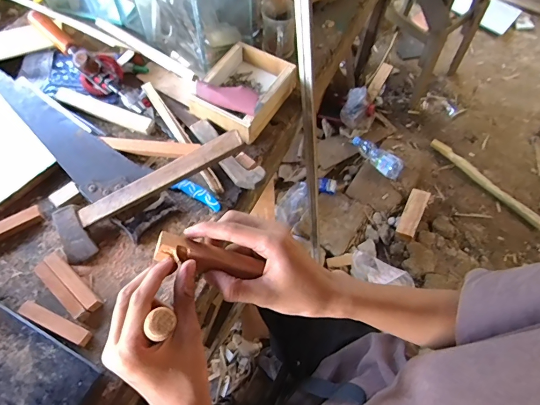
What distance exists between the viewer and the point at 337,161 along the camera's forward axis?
61.81 inches

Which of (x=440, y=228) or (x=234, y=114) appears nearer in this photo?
(x=234, y=114)

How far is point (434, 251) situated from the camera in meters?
1.39

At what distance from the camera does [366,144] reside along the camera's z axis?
156.5 centimetres

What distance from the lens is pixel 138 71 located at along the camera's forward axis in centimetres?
73.7

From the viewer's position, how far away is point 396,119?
67.90 inches

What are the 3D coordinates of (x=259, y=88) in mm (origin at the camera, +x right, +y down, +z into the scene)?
(-19, -218, 713)

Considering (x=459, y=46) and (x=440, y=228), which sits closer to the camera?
(x=440, y=228)

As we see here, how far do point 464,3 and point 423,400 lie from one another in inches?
94.94

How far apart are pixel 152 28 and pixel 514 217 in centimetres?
151.6

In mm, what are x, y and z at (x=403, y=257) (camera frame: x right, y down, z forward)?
(486, 200, 1365)

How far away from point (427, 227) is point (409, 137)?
1.513 ft

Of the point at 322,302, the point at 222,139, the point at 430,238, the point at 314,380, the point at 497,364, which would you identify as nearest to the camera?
the point at 497,364

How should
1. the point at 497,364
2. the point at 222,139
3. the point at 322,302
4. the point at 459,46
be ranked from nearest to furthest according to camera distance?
the point at 497,364, the point at 322,302, the point at 222,139, the point at 459,46

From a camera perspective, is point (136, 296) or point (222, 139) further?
point (222, 139)

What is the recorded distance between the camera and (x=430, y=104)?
1.80 meters

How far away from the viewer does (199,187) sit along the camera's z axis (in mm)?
611

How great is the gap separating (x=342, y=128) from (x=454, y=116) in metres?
0.58

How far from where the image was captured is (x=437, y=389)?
310mm

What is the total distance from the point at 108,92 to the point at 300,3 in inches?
14.84

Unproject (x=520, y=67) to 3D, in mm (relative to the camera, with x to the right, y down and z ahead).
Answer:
(1351, -728, 2020)

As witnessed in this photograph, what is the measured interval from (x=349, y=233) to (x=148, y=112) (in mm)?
932

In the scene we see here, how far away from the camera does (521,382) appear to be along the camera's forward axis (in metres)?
0.25
